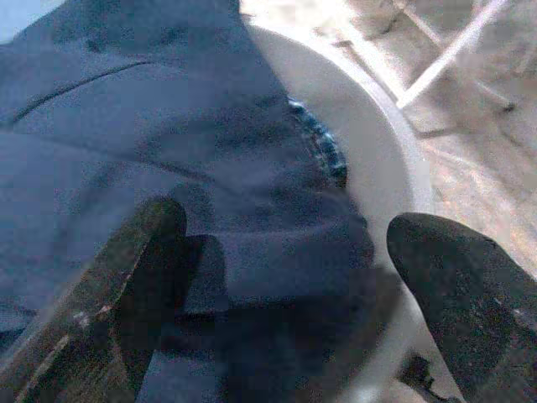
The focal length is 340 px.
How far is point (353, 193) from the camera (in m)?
0.300
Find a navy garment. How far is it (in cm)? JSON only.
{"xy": [135, 100], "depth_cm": 14.9}
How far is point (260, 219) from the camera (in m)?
0.135
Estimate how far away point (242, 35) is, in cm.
23.2
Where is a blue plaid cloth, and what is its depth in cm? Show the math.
Pixel: (323, 147)
Edge pixels: (300, 103), (344, 187)
Apparent size = √((344 - 300)² + (187 - 103)²) = 95 px
Real size ≈ 8.6 cm
Depth = focal length × real size / apparent size = 340 × 8.6 / 95 = 30.8 cm
